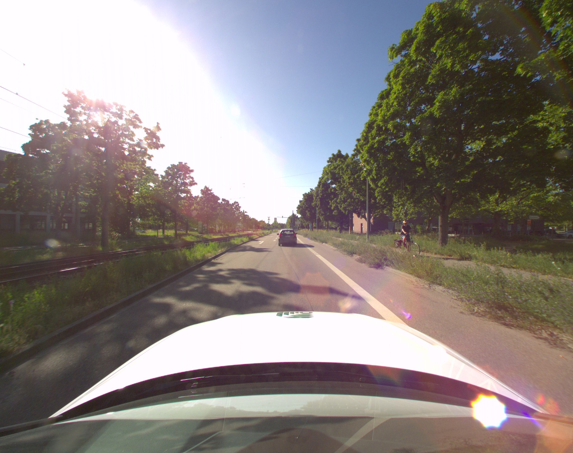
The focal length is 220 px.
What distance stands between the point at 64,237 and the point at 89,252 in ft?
68.6

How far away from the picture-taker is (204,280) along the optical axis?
6.79 m

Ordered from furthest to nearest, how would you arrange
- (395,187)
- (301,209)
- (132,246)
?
(301,209) → (132,246) → (395,187)

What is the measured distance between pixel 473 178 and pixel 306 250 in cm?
1004

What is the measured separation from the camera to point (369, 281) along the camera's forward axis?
6.25 meters

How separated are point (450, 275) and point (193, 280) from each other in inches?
265

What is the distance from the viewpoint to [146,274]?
6.61 m

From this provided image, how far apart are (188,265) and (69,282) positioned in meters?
3.58

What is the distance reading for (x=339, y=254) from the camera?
1282 centimetres

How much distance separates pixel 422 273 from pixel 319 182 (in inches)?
1226

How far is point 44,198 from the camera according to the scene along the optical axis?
24.2 m

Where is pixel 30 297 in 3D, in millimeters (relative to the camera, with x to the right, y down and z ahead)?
(-4135, 1130, 3684)

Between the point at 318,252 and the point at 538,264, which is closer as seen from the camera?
the point at 538,264

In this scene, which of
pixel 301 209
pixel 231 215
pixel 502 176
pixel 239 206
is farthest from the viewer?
pixel 239 206

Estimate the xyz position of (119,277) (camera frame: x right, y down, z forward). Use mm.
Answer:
(-4030, 1216, 5454)

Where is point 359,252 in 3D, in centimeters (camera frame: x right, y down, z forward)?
(379, 131, 1140)

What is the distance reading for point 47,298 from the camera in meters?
3.99

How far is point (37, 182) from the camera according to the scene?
85.8 ft

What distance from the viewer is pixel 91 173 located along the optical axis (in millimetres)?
15842

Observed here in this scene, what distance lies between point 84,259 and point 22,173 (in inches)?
781

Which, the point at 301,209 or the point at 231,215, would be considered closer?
the point at 231,215

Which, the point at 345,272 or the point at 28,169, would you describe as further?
the point at 28,169

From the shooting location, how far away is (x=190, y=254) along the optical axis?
418 inches
